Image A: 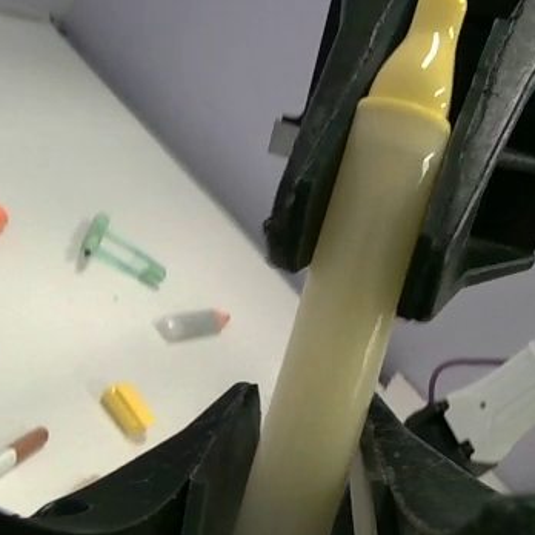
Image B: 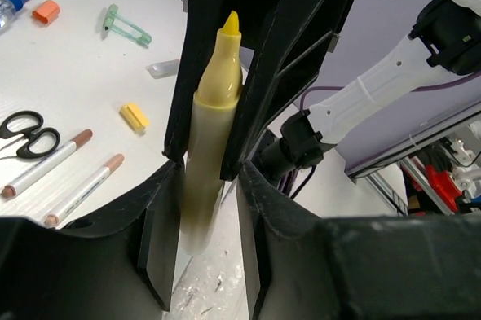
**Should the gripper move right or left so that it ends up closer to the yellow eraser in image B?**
left

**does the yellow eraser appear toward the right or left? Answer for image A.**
left

